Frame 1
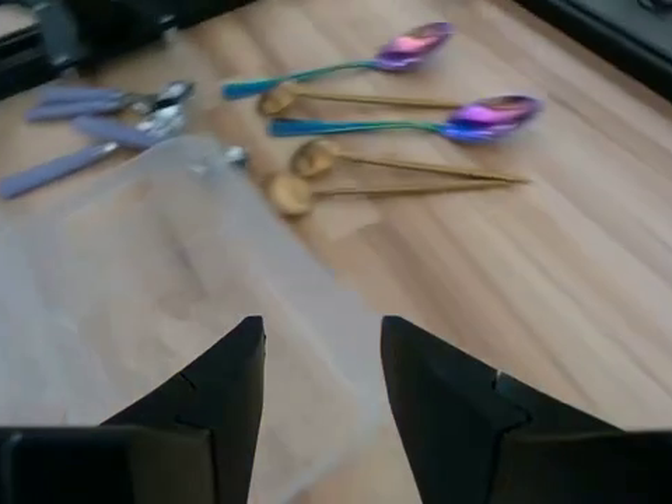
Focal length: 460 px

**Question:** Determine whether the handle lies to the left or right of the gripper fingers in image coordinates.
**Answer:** left

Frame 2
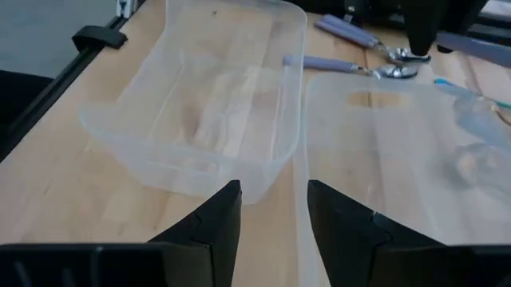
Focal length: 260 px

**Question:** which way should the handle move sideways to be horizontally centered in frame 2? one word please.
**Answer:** left

